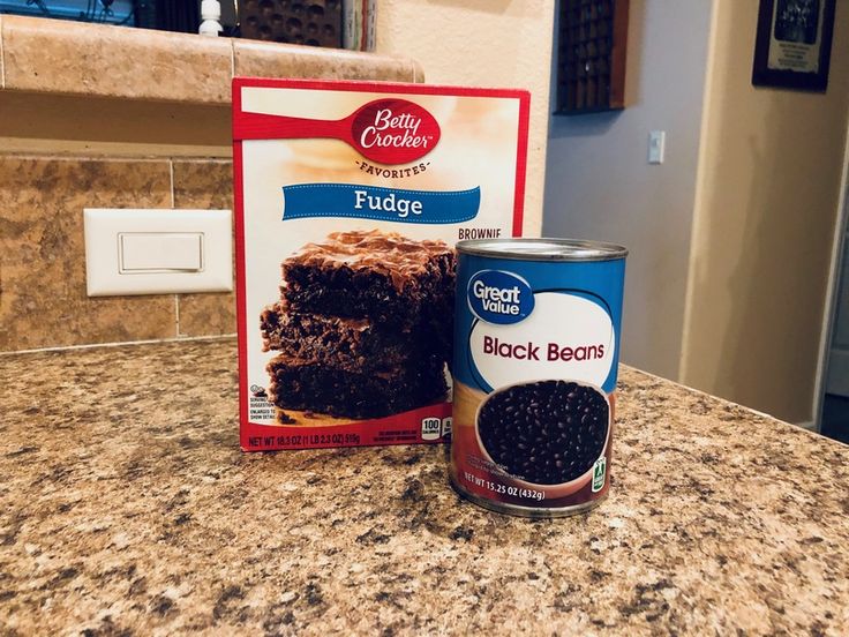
- How long would the betty crocker brownie box at (361, 250) be if I held it up to a ruler in mm? Roughly is fine.
- 188 mm.
- What's the great value can at (534, 373)'s width in mm? Roughly is fine.
- 72 mm.
- Please, the length of the great value can at (534, 373) in mm? Roughly is fine.
- 123 mm.
- I want to know how far the betty crocker brownie box at (361, 250) is from the camera. Use mm. Roughly is fine.
- 552 mm.
- I need the length of the white light switch plate at (157, 250). Use mm. Roughly is fine.
- 102 mm.
- dist the can lid at (543, 249) to the white light switch plate at (157, 250) in mm? Roughly is fine.
- 335 mm.
- How far back from the lens is the white light switch plate at (157, 250) in mm? Roughly is fine.
- 764 mm.
- how long is the thing, the can lid
Use mm. Roughly is fine.
- 80 mm.
